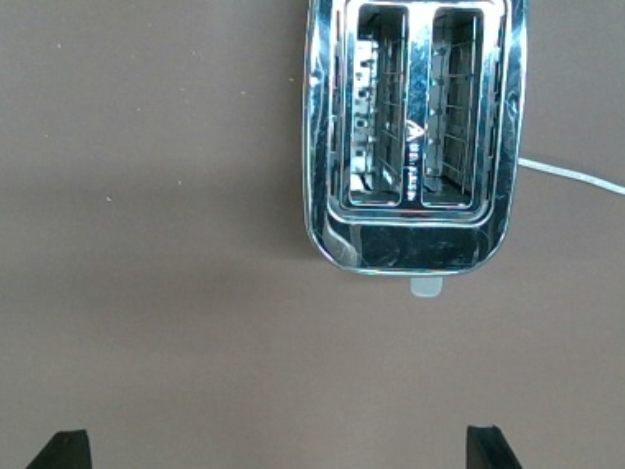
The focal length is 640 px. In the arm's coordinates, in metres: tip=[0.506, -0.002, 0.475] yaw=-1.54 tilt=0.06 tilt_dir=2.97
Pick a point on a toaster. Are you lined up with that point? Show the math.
Toaster: at (415, 124)
Spot straight below the gripper: (307, 216)
Gap right in the image ≈ 0.078 m
Gap up in the image ≈ 0.067 m
Image right, in the arm's axes = (cos(yaw), sin(yaw)) = (cos(-1.54), sin(-1.54)) = (0.031, -1.000)
Image up, in the arm's axes = (-sin(yaw), cos(yaw)) = (1.000, 0.031)
Move = gap right * image right + gap up * image up = 0.078 * (0.031, -1.000) + 0.067 * (1.000, 0.031) = (0.069, -0.076) m
Goal = tip + move = (0.506, -0.002) + (0.069, -0.076) = (0.575, -0.078) m
Length of the move = sqrt(0.069^2 + (-0.076)^2) = 0.103 m
Lined up (within 0.02 m)? 0.103 >= 0.02, so no
